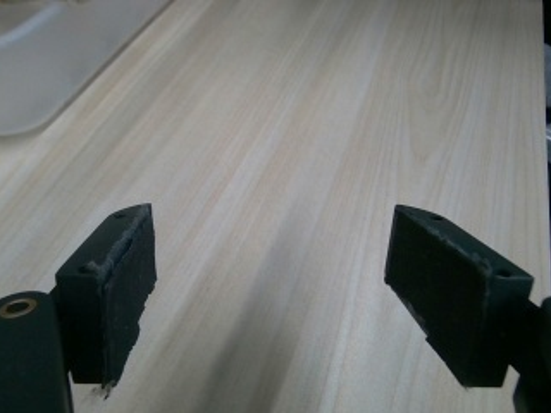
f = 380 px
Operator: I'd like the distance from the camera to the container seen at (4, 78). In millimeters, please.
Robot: approximately 123 mm
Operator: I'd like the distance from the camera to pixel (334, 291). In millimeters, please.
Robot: approximately 148 mm
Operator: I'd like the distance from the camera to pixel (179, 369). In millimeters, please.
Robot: approximately 121 mm
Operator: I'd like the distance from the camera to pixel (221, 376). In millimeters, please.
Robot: approximately 123 mm
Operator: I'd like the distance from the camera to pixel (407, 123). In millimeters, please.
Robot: approximately 206 mm
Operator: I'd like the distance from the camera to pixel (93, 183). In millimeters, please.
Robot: approximately 144 mm
